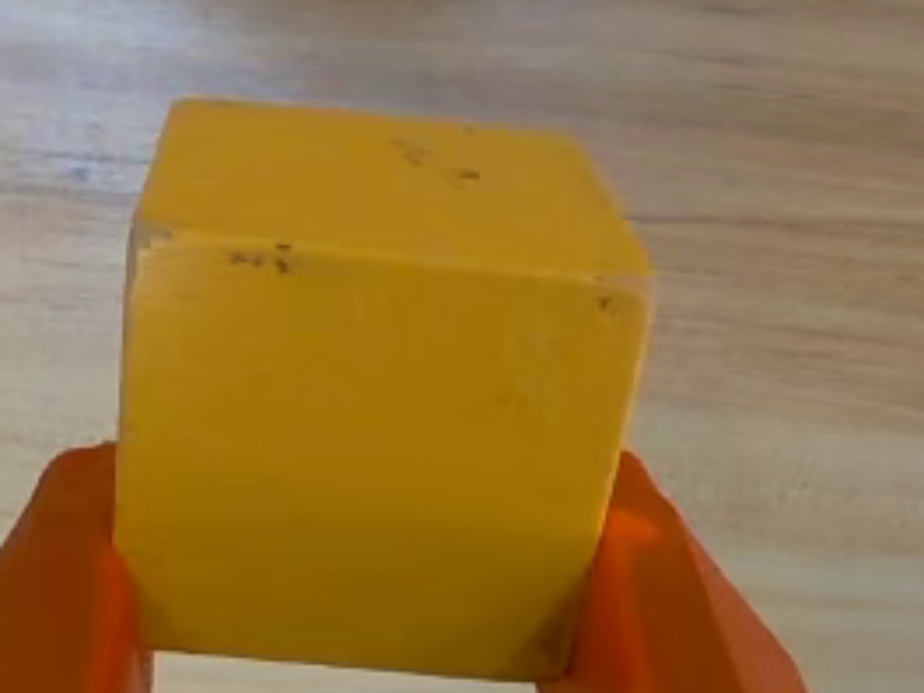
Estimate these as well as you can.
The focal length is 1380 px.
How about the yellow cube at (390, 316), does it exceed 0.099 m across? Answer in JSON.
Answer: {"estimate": false}
